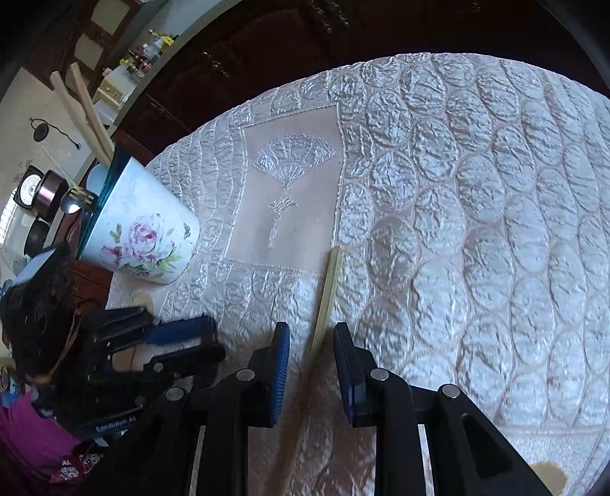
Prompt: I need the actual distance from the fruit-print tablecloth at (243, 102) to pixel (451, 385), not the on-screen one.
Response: I can't tell, because I don't see any fruit-print tablecloth.

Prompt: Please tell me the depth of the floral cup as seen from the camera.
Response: That's 6.7 inches.

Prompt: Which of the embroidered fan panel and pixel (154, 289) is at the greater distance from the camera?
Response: pixel (154, 289)

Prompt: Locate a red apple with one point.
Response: I don't see a red apple.

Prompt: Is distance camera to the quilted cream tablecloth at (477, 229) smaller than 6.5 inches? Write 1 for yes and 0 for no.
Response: 1

